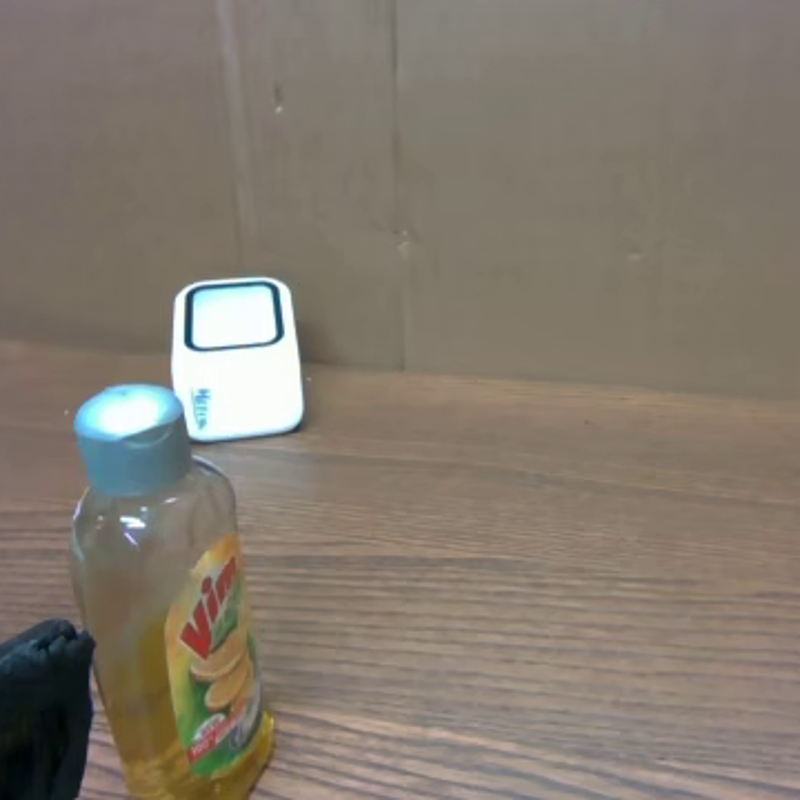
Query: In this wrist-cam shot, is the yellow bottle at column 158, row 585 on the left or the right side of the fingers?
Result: left
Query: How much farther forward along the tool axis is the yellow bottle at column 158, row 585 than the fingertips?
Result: about 4.2 inches
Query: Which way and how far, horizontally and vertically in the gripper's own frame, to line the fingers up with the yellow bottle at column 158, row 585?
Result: left by 3.9 inches, then down by 3.0 inches
